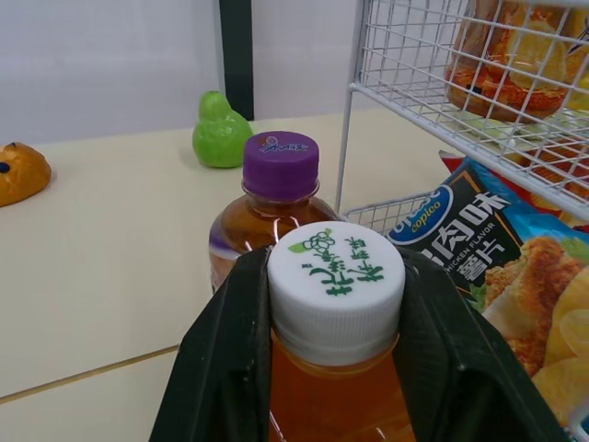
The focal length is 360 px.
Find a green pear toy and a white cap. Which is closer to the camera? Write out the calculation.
Green pear toy: pixel (218, 129), depth ≈ 42.1 cm
White cap: pixel (337, 281), depth ≈ 7.6 cm
Depths: 7.6 < 42.1
Answer: white cap
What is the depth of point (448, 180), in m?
0.24
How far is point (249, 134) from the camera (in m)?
0.44
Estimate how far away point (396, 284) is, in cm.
7.5
